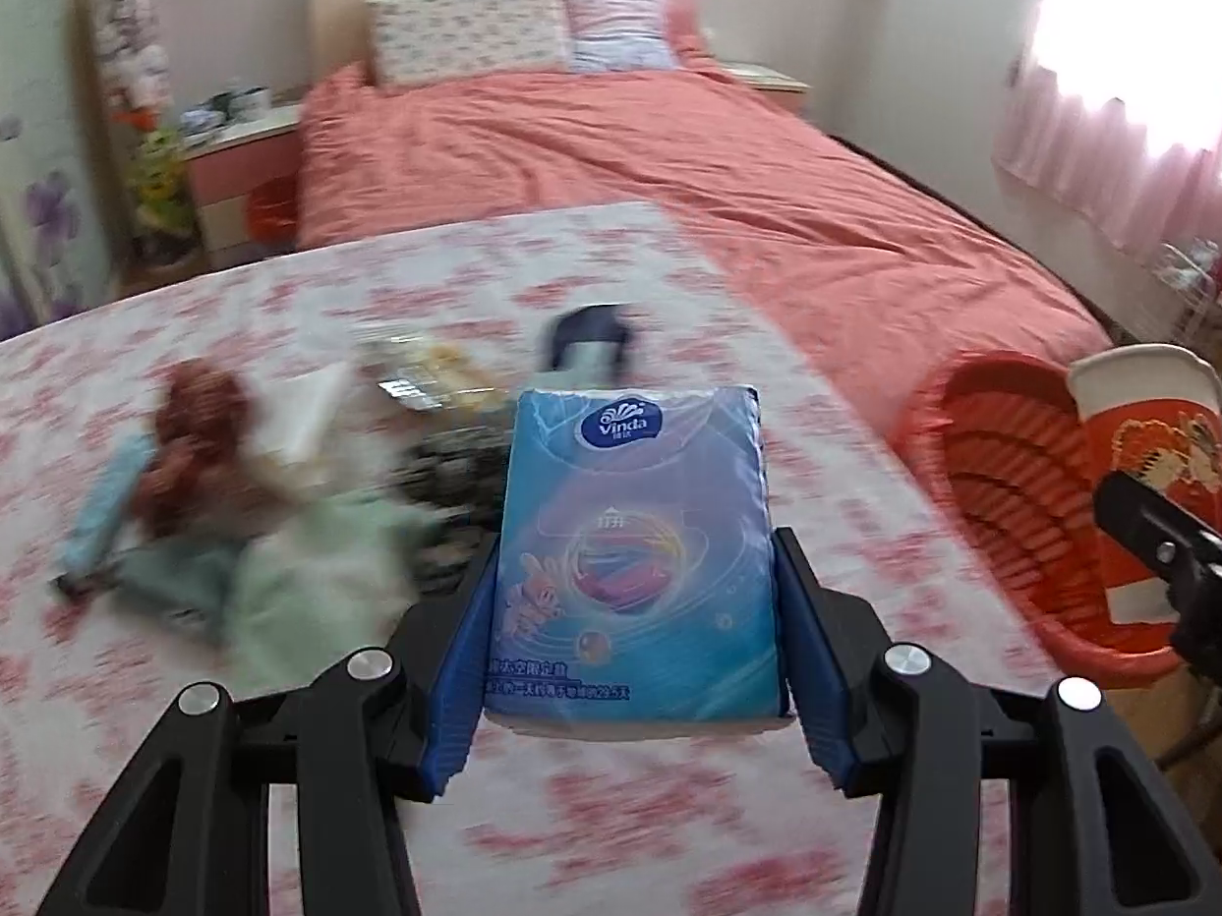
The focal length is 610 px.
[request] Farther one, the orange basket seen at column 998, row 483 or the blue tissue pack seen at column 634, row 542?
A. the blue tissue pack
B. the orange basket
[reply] B.
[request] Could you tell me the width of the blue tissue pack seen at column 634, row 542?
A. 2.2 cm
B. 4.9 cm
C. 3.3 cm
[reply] B.
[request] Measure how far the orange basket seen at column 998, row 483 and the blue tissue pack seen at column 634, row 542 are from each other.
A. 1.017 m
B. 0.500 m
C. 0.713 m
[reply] B.
